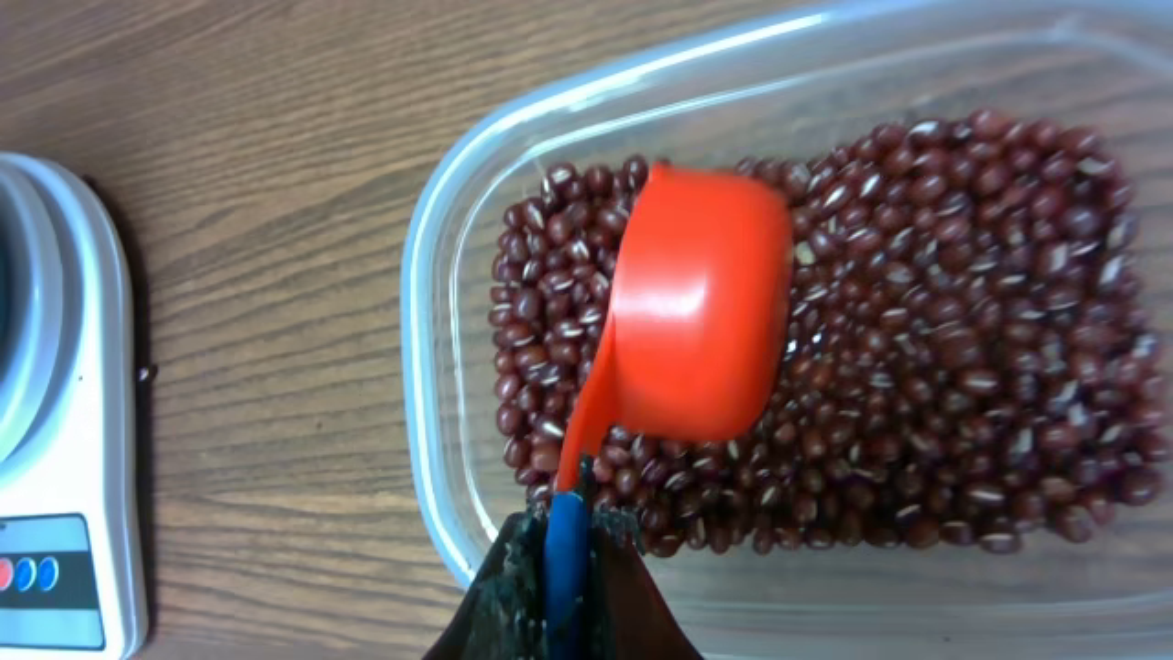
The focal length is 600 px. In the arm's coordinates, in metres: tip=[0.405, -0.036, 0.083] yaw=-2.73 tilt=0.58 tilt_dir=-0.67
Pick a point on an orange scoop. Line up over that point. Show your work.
Orange scoop: at (723, 319)
Where the gripper would land: (642, 489)
Offset right in the image ≈ 0.021 m
Offset up in the image ≈ 0.038 m
Image right, in the arm's axes = (cos(yaw), sin(yaw)) = (cos(-2.73), sin(-2.73)) = (-0.916, -0.400)
Image up, in the arm's axes = (-sin(yaw), cos(yaw)) = (0.400, -0.916)
Move = offset right · image right + offset up · image up = 0.021 · (-0.916, -0.400) + 0.038 · (0.400, -0.916) = (-0.004, -0.043) m
New position = tip + move = (0.405, -0.036) + (-0.004, -0.043) = (0.401, -0.079) m
Distance to move = √((-0.004)² + (-0.043)²) = 0.043 m
Lined up already (within 0.02 m)? 0.043 ≥ 0.02, so no
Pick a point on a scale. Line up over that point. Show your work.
Scale: at (70, 561)
Where the gripper would land: (642, 489)
Offset right in the image ≈ -0.238 m
Offset up in the image ≈ -0.050 m
Image right, in the arm's axes = (cos(yaw), sin(yaw)) = (cos(-2.73), sin(-2.73)) = (-0.916, -0.400)
Image up, in the arm's axes = (-sin(yaw), cos(yaw)) = (0.400, -0.916)
Move = offset right · image right + offset up · image up = -0.238 · (-0.916, -0.400) + (-0.050) · (0.400, -0.916) = (0.198, 0.141) m
New position = tip + move = (0.405, -0.036) + (0.198, 0.141) = (0.603, 0.105) m
Distance to move = √(0.198² + 0.141²) = 0.243 m
Lined up already (within 0.02 m)? 0.243 ≥ 0.02, so no
